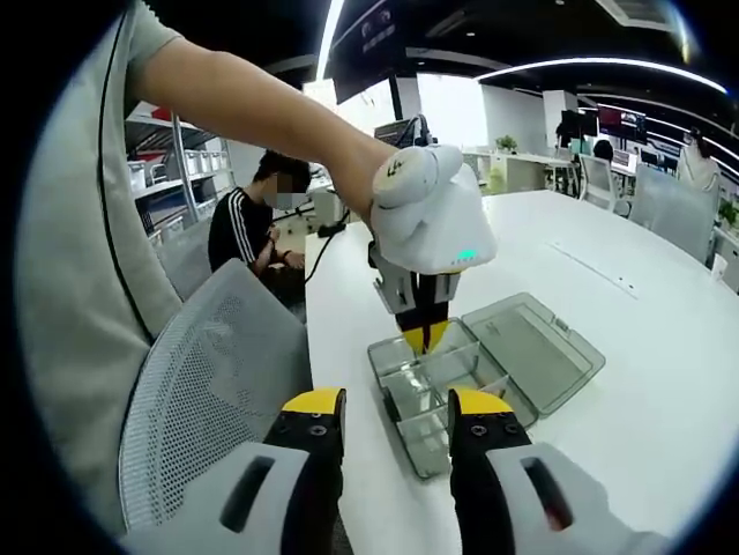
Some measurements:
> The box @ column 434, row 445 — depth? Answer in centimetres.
19.7 cm
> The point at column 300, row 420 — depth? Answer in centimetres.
7.7 cm
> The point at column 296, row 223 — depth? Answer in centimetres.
371.5 cm
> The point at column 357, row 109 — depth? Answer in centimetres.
335.1 cm
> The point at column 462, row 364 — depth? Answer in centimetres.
25.6 cm
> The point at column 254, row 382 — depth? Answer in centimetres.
23.8 cm
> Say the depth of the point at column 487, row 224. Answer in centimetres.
13.4 cm
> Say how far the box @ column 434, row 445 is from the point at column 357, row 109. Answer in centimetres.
444.1 cm
